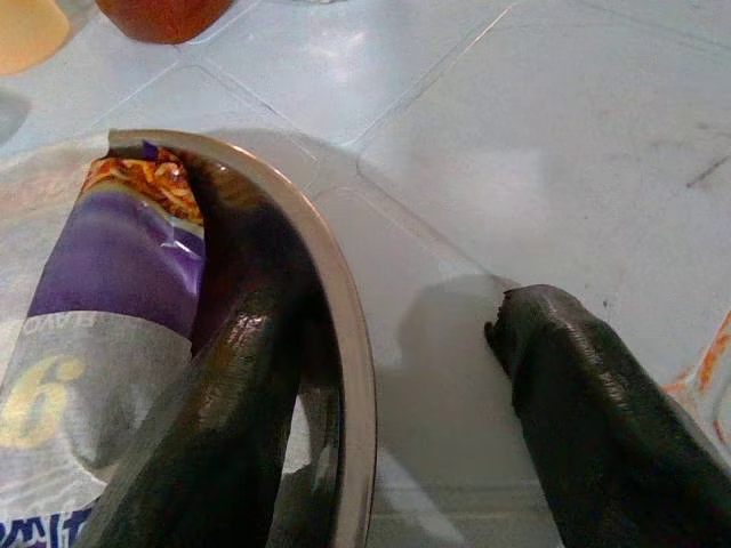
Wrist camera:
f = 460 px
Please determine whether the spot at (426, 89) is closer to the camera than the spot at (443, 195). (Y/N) N
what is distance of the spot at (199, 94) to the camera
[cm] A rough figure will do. The depth is 19 centimeters.
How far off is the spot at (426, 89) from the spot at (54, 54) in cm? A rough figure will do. Roughly 20 centimeters.
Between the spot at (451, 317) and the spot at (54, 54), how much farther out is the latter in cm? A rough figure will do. Around 12 centimeters deeper.
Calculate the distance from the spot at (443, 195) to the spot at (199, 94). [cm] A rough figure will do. Straight line: 12 centimeters.
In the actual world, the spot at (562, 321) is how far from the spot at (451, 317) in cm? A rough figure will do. Around 4 centimeters.
